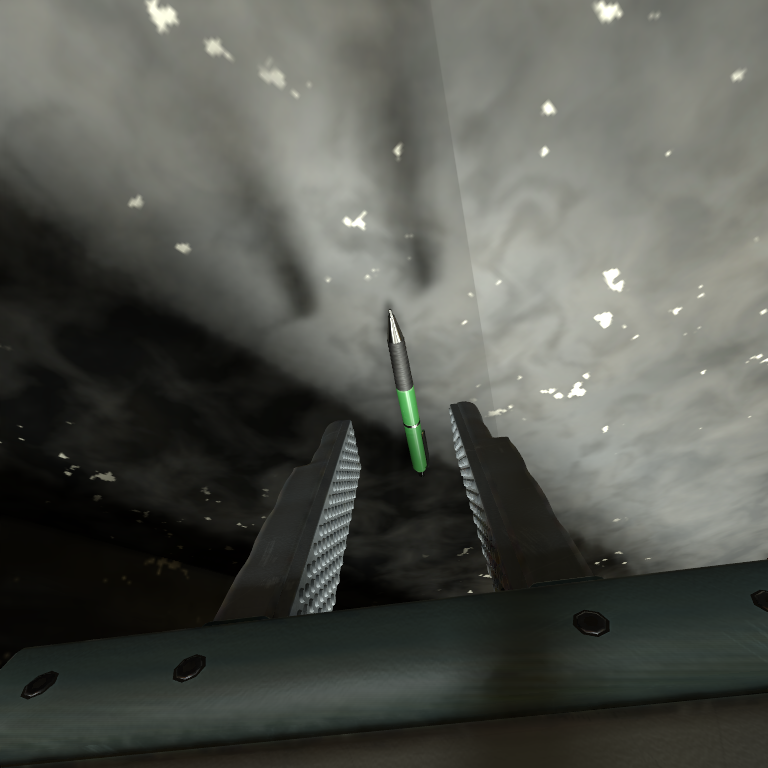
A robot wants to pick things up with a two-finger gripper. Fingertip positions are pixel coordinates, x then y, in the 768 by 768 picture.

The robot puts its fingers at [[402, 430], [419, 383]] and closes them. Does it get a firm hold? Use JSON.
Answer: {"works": false, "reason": "too_narrow"}

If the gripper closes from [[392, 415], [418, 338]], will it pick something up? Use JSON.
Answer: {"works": false, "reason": "slips"}

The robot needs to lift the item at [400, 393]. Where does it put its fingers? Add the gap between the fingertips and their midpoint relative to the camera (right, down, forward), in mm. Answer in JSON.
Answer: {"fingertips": [[379, 401], [435, 392]], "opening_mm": 32, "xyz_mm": [14, 8, 267]}

